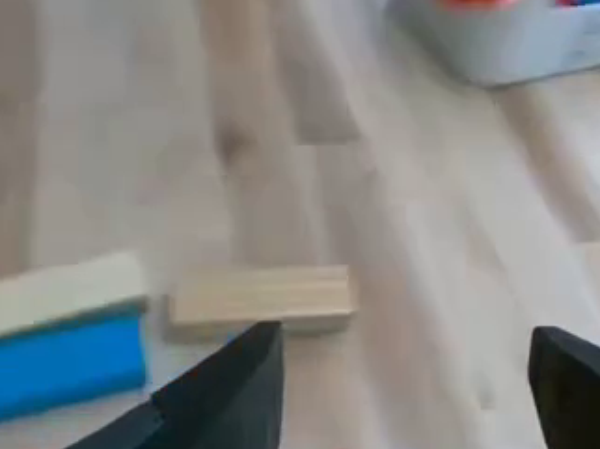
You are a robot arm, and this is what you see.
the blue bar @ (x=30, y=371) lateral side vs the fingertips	left
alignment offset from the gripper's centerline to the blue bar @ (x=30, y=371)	left 13 centimeters and down 6 centimeters
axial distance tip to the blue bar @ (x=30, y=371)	9 centimeters
